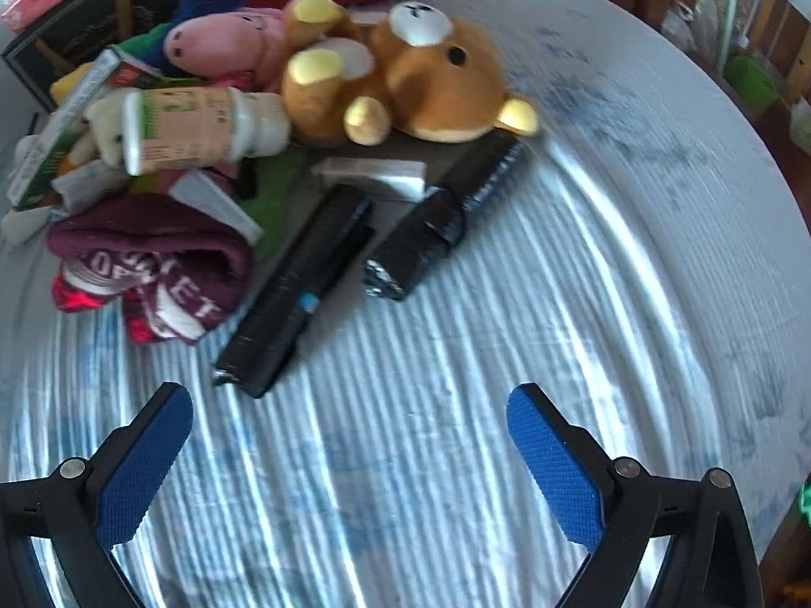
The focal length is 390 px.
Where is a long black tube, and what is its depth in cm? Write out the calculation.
Location: (296, 285)
Edge pixels: (234, 386), (363, 192)
Span in pixels = √((363 - 234)² + (386 - 192)²) = 233 px
Real span ≈ 15.2 cm
Distance = focal length · real span / span in pixels = 390 · 15.2 / 233 = 25.4 cm
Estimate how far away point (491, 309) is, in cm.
23.4
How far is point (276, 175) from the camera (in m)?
0.299
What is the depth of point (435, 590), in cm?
16.7
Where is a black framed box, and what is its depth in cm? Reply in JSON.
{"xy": [91, 18], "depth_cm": 32.1}
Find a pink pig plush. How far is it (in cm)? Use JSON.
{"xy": [227, 43], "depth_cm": 23.5}
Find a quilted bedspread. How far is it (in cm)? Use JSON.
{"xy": [451, 409], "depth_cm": 21.3}
